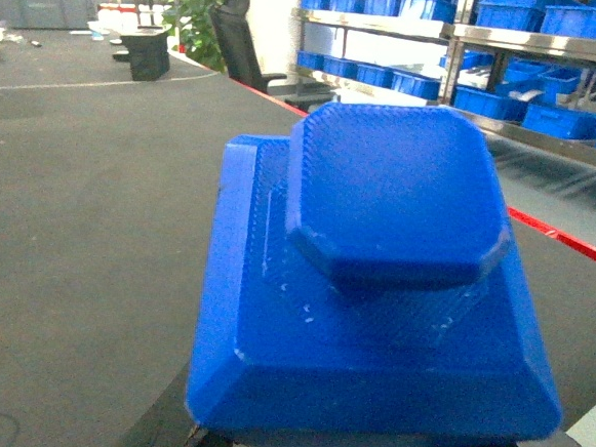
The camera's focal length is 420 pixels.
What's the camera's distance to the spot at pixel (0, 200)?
0.597 meters, roughly.
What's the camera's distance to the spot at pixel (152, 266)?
0.474 meters, roughly.
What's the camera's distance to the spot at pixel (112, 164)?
0.738 meters, roughly.
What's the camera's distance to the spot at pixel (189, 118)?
1.000 meters, roughly.
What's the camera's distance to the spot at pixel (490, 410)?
0.060 meters, roughly.
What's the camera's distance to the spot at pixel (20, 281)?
0.437 meters, roughly.
